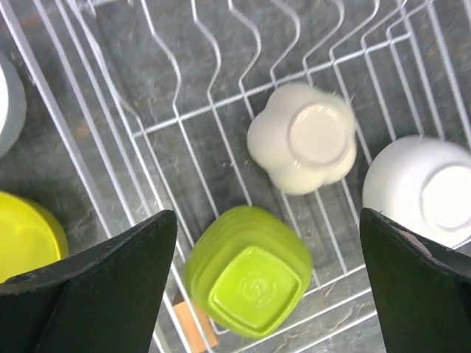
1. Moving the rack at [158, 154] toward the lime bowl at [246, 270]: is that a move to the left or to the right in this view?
right
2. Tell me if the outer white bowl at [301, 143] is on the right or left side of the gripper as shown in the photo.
right
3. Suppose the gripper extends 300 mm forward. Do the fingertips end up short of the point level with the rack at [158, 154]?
no
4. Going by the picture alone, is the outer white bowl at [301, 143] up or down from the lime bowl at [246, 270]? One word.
up
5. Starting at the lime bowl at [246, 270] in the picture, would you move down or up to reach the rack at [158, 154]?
up
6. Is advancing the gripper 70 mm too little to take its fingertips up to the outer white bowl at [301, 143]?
yes
